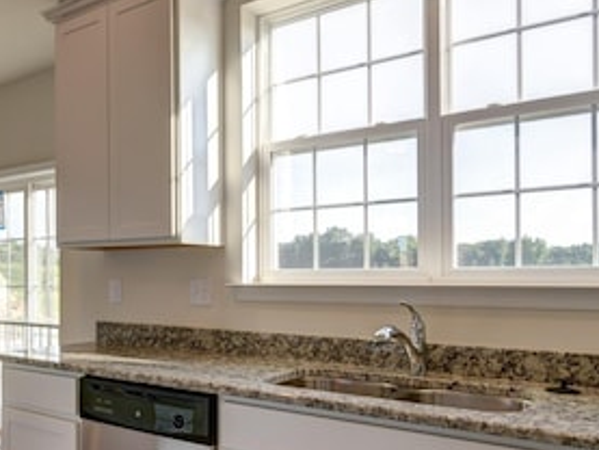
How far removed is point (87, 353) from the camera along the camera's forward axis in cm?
252

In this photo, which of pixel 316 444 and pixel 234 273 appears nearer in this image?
pixel 316 444

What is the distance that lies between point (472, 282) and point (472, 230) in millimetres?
202

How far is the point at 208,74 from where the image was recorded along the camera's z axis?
8.69 feet

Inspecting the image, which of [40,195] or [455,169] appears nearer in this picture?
[455,169]

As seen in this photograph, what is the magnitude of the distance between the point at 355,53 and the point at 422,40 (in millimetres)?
274

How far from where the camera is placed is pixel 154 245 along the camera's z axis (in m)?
2.55

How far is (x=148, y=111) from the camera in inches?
99.9

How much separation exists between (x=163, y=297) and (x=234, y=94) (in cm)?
98

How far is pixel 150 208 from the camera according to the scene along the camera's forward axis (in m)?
2.51

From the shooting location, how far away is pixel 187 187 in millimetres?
2502

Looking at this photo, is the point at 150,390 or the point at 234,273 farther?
the point at 234,273

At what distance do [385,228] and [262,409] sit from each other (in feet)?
3.04

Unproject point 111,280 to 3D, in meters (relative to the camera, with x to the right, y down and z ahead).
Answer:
(-0.98, 0.29, 3.05)

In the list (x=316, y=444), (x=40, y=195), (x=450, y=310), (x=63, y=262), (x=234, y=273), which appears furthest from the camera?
(x=40, y=195)

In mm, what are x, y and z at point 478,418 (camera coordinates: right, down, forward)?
(409, 462, 1522)

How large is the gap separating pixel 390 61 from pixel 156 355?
4.93ft

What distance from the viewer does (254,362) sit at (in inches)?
93.3

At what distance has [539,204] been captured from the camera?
2213 mm

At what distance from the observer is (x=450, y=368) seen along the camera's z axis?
85.2 inches

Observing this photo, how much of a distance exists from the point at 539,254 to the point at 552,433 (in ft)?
2.84

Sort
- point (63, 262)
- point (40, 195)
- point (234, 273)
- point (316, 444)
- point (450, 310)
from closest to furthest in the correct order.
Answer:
point (316, 444) < point (450, 310) < point (234, 273) < point (63, 262) < point (40, 195)

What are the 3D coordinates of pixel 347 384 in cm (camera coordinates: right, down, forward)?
(15, 56, 216)
